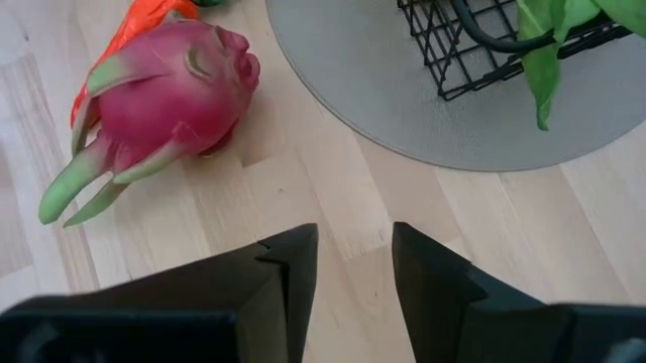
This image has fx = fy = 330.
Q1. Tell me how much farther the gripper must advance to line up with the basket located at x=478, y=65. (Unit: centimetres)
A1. Close to 18.9 centimetres.

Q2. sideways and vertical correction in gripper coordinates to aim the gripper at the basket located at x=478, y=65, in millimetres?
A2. The in-plane displacement from the gripper axis to the basket located at x=478, y=65 amounts to 115 millimetres to the right and 52 millimetres up.

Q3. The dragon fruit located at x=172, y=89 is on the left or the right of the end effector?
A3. From what I can see, left.

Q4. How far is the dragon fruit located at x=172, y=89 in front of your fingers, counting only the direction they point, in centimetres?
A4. Looks like 9.9 centimetres.

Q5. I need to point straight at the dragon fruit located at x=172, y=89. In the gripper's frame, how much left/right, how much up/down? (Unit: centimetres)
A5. It's 9.9 centimetres to the left and 4.0 centimetres up in the gripper's frame.

